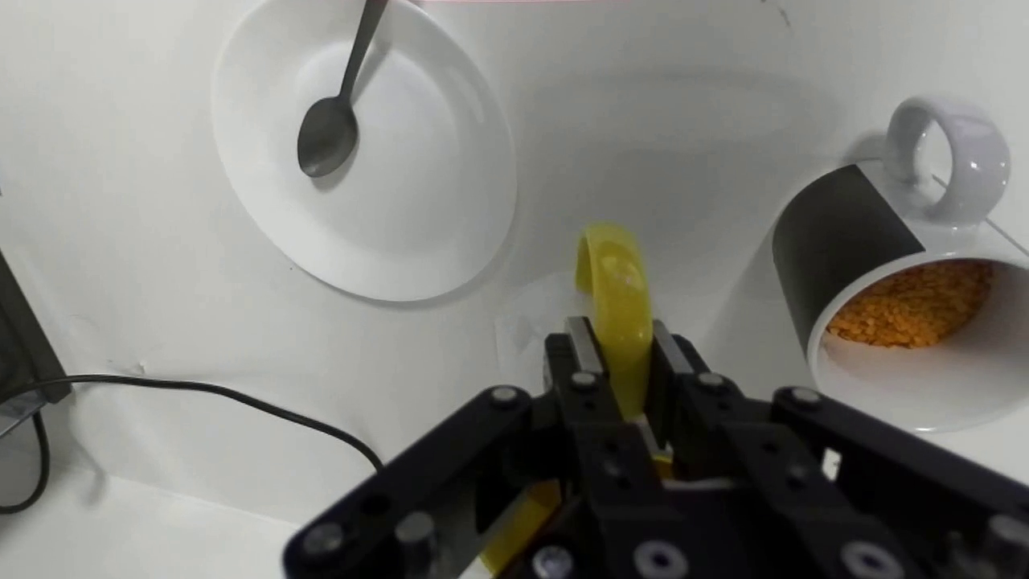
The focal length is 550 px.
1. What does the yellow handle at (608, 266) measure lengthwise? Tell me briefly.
About 6.0 cm, I think.
